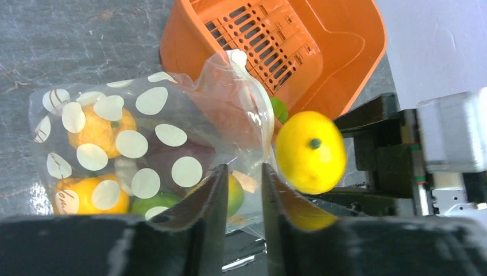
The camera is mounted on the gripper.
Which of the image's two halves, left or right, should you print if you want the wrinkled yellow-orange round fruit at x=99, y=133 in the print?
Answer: left
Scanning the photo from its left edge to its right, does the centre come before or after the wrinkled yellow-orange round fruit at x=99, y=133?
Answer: after
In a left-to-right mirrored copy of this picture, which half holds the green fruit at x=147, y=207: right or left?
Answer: right
